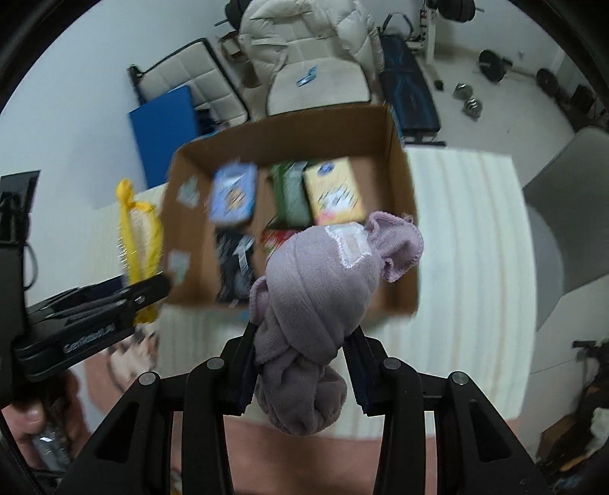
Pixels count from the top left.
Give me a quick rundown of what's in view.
A gripper is holding a knotted greyish-purple cloth above an open cardboard box with several small packages in it. The box sits on a pale striped tabletop, and another gripper at the left is by something yellow. Chairs, a bench and some weights are in the background.
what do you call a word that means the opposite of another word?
An antonym
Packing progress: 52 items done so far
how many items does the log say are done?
The log says 52 items are done.
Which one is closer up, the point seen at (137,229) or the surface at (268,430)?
point seen at (137,229)
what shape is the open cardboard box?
It's roughly rectangular, with an open top.
